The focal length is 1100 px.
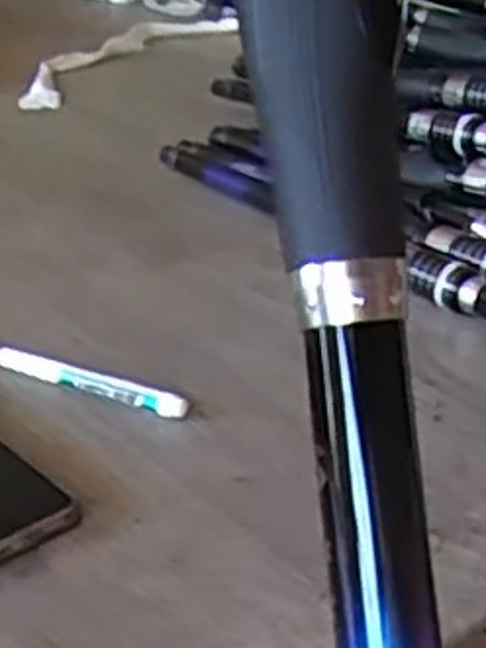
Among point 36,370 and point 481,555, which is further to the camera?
point 36,370

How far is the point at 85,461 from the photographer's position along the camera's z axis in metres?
0.505

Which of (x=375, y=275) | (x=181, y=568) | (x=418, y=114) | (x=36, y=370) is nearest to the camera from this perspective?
(x=375, y=275)

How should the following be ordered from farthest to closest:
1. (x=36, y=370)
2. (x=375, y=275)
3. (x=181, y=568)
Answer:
1. (x=36, y=370)
2. (x=181, y=568)
3. (x=375, y=275)

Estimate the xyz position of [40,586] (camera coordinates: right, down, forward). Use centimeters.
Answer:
(-7.9, 10.2, 43.1)

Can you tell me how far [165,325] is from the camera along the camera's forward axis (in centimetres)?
62.9

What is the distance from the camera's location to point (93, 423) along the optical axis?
21.27 inches

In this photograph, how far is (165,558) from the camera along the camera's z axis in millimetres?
441

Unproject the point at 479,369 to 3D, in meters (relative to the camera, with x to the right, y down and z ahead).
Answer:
(0.125, 0.024, 0.580)

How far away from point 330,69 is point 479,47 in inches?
25.25

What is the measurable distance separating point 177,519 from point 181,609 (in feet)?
0.179

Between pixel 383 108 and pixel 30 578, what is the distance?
0.293m

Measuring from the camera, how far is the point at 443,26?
0.853 m

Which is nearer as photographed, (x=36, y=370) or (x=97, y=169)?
(x=36, y=370)

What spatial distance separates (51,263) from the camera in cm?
73.6

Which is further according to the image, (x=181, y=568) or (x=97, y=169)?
(x=97, y=169)

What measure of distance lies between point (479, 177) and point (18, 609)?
429 mm

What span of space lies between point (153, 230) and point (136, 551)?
382mm

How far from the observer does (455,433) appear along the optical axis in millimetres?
516

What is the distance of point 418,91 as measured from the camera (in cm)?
77.6

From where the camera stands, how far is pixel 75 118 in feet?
3.472

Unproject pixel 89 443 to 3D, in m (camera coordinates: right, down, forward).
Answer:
(-0.072, 0.056, 0.520)
